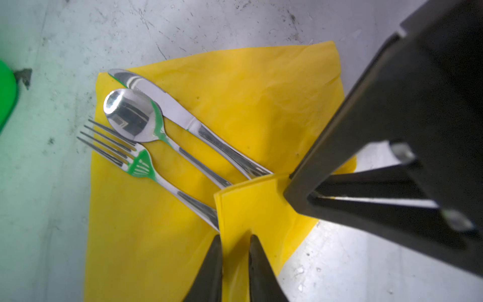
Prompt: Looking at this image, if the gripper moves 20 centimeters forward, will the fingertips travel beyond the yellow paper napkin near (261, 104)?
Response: yes

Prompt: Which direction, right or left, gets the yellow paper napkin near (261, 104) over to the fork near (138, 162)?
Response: left

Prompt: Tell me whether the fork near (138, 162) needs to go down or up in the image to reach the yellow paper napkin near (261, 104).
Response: up

